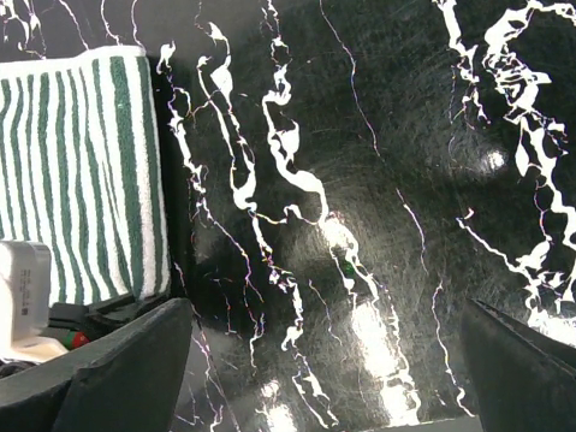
Between the surface at 126,249 and the surface at 310,299, the nearer to the camera turns out to be the surface at 310,299.
The actual distance between the surface at 89,54 and the surface at 126,249 is close to 0.141 m.
In this photo, of the surface at 269,51 and the surface at 25,93, the more distant one is the surface at 25,93.
Measured point to point, the surface at 505,13 and the surface at 310,299 are 0.201 m apart.
The surface at 380,69 and the surface at 25,93 are 0.285 m apart.
The surface at 505,13 is at a depth of 0.241 m.
